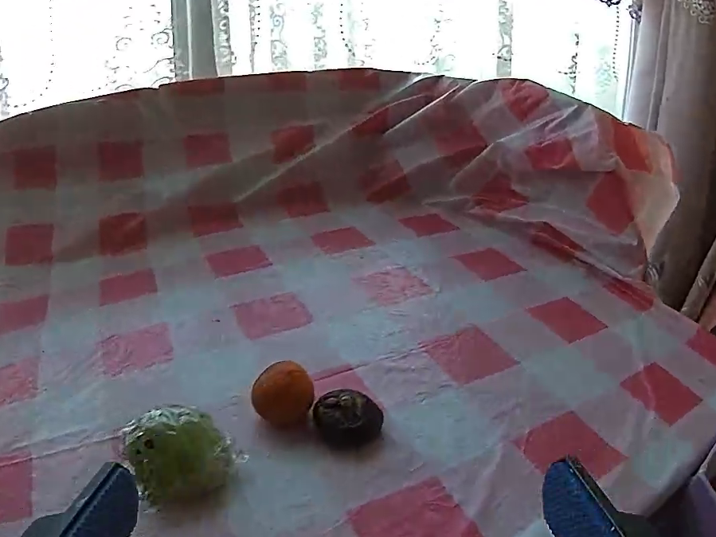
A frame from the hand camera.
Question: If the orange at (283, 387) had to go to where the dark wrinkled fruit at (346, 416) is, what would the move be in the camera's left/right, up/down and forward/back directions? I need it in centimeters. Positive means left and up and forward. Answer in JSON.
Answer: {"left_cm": -3.6, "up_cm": -1.6, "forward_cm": -0.6}

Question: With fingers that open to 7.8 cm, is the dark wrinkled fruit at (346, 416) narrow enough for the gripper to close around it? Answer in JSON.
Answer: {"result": true}

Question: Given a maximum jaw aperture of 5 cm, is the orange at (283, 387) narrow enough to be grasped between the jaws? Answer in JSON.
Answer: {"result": true}

